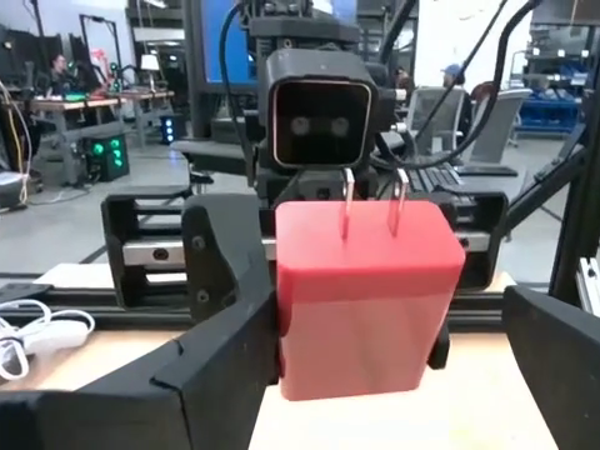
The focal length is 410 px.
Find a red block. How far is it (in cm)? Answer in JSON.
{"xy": [366, 279], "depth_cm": 9.6}
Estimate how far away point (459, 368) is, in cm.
45.1
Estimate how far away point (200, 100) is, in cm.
91.6
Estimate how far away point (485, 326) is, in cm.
51.4
